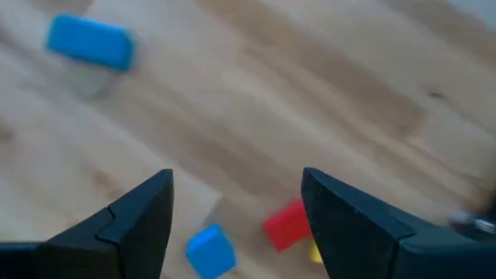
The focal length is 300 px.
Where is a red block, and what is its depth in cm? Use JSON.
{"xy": [287, 225], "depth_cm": 25.0}
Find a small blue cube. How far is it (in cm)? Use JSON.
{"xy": [209, 252], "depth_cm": 23.4}
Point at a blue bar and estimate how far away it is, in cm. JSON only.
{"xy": [90, 41], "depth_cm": 24.0}
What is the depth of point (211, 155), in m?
0.27
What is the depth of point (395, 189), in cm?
26.7
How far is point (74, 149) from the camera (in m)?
0.27
